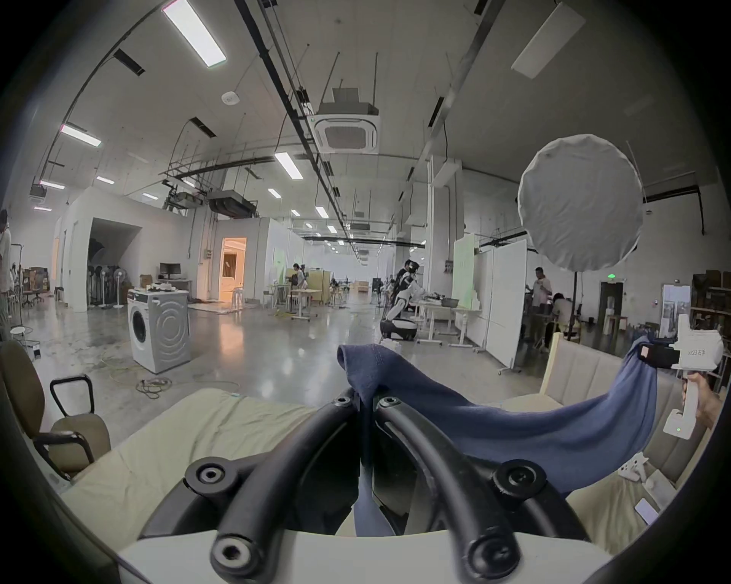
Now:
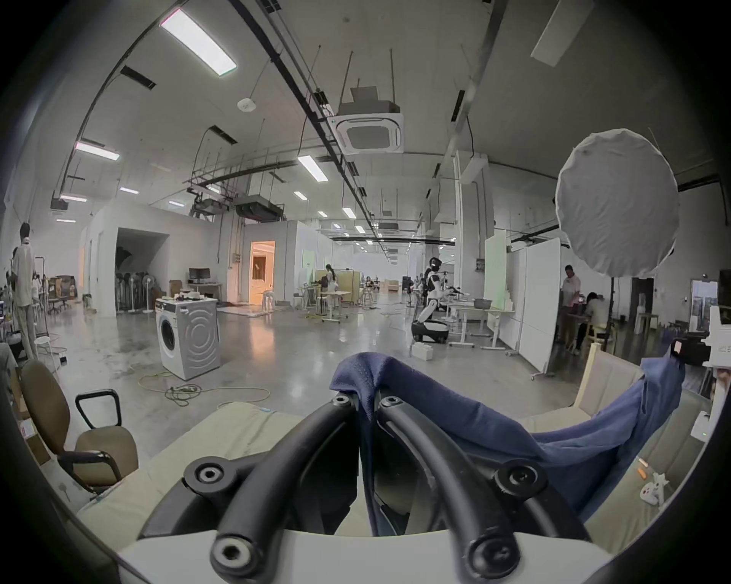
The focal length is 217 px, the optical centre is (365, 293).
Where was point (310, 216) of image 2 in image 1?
[283, 215]
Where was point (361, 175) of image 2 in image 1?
[336, 175]
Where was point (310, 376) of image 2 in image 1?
[280, 371]
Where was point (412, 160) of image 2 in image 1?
[386, 162]
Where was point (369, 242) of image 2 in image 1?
[340, 242]
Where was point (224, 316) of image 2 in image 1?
[194, 313]
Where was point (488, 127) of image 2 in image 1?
[464, 134]
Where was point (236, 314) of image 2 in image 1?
[206, 311]
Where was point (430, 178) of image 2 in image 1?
[404, 181]
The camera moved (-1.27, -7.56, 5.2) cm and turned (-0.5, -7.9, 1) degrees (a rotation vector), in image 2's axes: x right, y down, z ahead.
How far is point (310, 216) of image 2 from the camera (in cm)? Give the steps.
Match in image 1: (283, 215)
Lens distortion: too large to triangulate
Depth ≈ 768.7 cm
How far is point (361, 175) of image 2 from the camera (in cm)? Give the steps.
Match in image 1: (336, 175)
Lens distortion: too large to triangulate
Depth ≈ 710.1 cm
